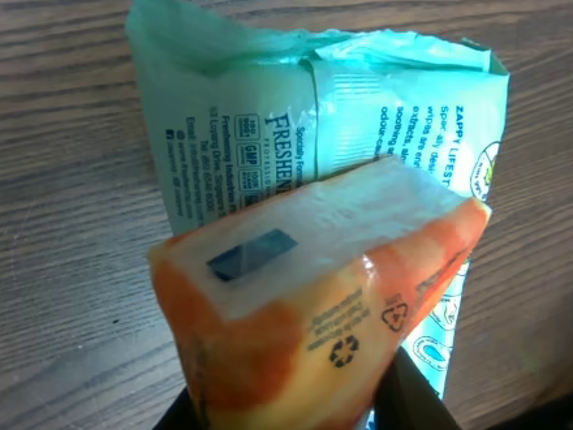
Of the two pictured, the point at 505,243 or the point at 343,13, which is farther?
the point at 505,243

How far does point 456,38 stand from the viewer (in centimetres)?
19.6

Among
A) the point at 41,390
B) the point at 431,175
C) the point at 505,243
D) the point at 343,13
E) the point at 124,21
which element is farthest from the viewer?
the point at 505,243

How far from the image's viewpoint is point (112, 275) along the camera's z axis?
0.640ft

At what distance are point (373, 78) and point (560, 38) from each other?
19.2 cm

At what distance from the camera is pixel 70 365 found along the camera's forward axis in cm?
20.8

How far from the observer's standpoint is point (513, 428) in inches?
13.50

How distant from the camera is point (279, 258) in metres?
0.063

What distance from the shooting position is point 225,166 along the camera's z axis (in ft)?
0.253

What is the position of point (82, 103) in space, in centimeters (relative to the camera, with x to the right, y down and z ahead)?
(-7.8, -4.3, 16.3)

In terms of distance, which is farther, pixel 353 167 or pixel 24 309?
pixel 24 309

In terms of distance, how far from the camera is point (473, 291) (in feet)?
0.887

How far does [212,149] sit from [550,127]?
0.228 m

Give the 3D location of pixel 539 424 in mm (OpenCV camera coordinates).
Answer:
(210, 174, 342)

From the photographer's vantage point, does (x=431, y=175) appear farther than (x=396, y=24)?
No

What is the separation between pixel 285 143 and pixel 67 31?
0.121m

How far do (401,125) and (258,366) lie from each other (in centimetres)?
5.2

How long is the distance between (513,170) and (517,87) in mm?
47

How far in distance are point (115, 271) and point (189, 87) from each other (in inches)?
5.74

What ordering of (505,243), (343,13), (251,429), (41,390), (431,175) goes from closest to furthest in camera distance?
(251,429) → (431,175) → (343,13) → (41,390) → (505,243)

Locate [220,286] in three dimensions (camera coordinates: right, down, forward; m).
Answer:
(-0.009, 0.010, 0.060)

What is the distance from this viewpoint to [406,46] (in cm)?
8.1

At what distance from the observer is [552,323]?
31.0 centimetres
